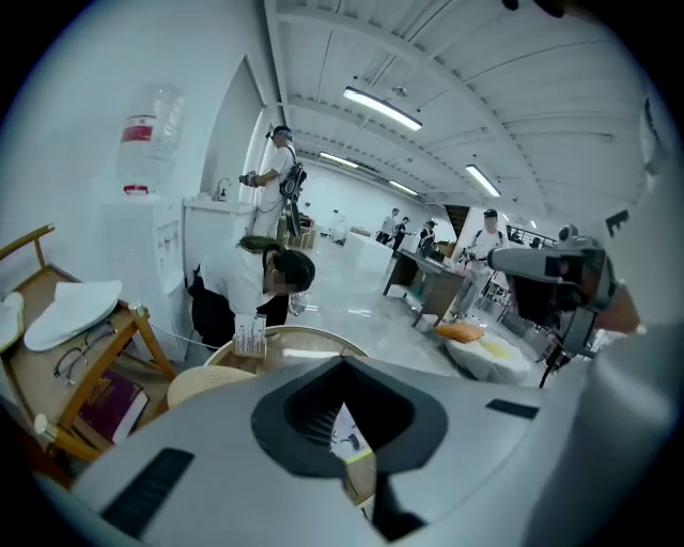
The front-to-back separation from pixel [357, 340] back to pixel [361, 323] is twenty-seven centimetres.
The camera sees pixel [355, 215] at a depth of five hundred sixty-three centimetres.
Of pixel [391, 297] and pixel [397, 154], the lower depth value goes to pixel [391, 297].
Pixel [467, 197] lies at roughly three hundred eighty-eight centimetres from the camera.
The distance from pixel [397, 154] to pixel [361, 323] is four hundred twenty-seven centimetres.
